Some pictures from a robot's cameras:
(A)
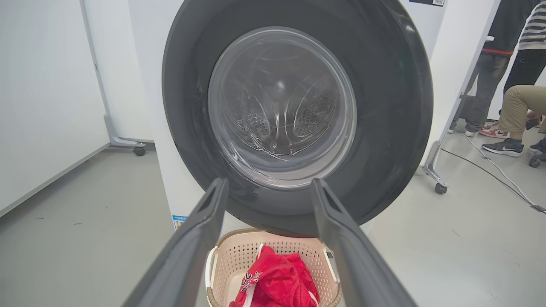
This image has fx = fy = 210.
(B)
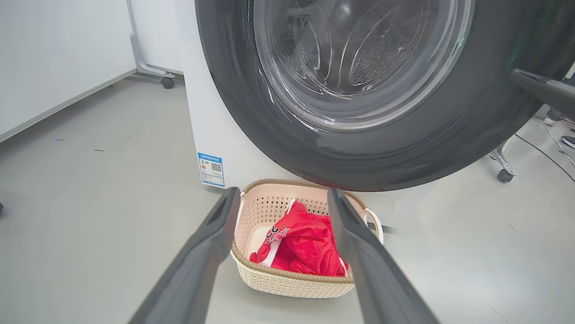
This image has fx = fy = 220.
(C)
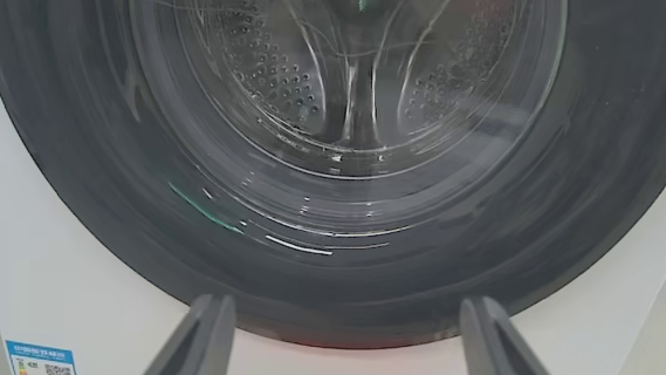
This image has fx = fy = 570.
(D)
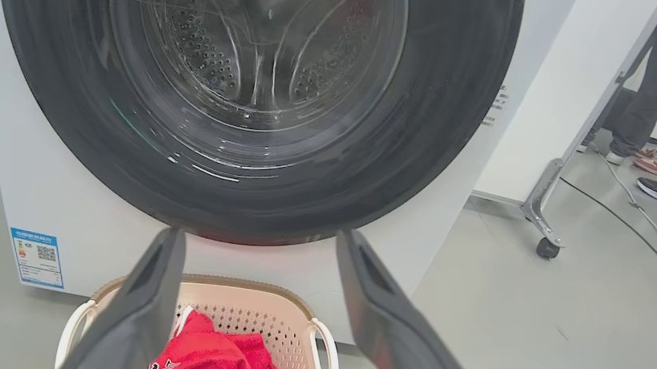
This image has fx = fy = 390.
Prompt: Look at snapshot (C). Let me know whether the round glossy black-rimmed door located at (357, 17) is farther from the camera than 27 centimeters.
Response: yes

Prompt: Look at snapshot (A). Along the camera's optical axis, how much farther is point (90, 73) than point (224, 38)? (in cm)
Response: approximately 56.1 centimeters

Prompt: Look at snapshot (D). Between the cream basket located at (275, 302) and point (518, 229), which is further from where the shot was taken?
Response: point (518, 229)

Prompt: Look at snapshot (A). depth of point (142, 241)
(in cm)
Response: approximately 58.8 centimeters

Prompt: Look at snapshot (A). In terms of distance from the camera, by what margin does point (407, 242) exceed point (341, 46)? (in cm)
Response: approximately 46.8 centimeters

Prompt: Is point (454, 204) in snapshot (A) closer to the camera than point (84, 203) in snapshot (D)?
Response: no

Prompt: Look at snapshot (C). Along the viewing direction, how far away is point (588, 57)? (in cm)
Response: approximately 35.5 centimeters

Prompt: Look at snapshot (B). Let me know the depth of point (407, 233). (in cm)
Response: approximately 64.9 centimeters

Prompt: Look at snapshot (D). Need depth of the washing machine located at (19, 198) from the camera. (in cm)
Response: approximately 42.3 centimeters

